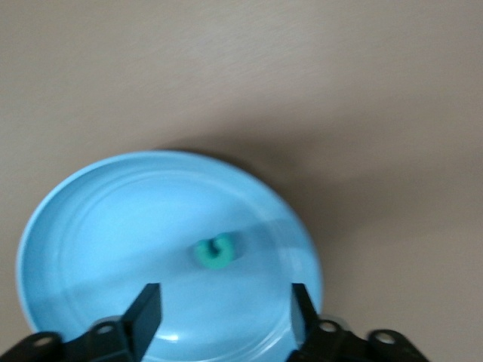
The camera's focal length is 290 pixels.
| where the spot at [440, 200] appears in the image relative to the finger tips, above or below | Above. |
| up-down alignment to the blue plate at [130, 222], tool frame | 3 cm up. |
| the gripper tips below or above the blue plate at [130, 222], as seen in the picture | Below. |
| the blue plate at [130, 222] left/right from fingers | 7 cm left. |
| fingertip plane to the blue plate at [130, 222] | 3 cm. |
